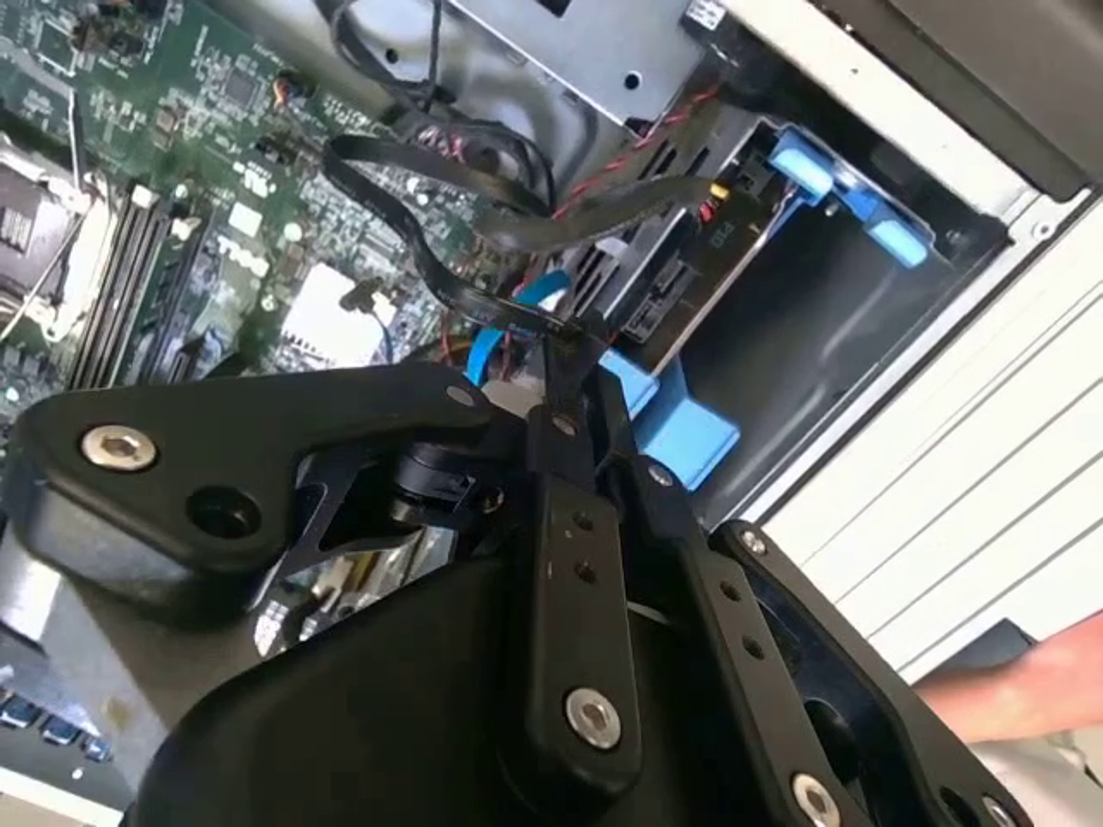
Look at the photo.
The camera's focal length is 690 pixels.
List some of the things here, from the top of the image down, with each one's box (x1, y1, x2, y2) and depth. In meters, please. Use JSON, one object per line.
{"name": "green motherboard", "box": [0, 0, 515, 420], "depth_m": 0.332}
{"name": "black memory slot", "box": [69, 202, 171, 389], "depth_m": 0.319}
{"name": "black memory slot", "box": [138, 229, 207, 384], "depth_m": 0.340}
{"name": "blue cable", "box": [465, 270, 570, 386], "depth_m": 0.248}

